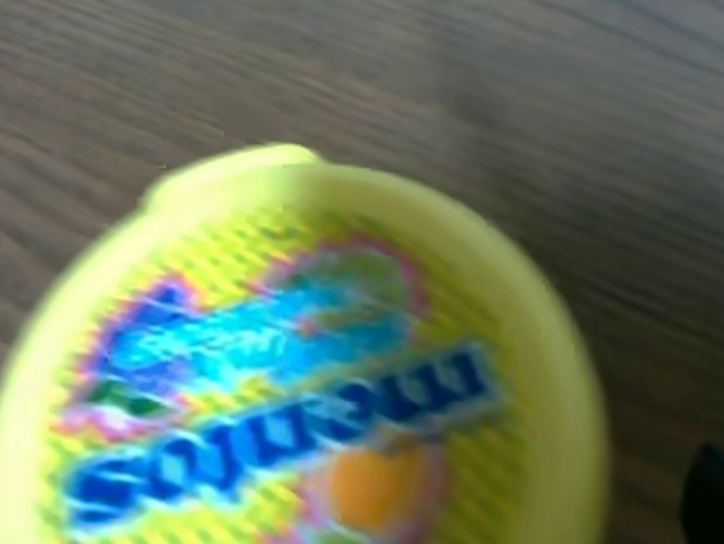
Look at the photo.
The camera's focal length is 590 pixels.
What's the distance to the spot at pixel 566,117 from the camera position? ~17.3 cm.
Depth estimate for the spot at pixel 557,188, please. ~16.3 cm.
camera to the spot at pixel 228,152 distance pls ~17.4 cm.
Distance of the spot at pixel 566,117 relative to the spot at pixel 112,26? ~15.0 cm.
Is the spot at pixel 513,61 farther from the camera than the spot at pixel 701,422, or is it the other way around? The spot at pixel 513,61.
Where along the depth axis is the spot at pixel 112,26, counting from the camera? ~19.9 cm.
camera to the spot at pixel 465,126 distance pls ~17.4 cm.
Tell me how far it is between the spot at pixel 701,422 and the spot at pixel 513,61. ~11.8 cm.
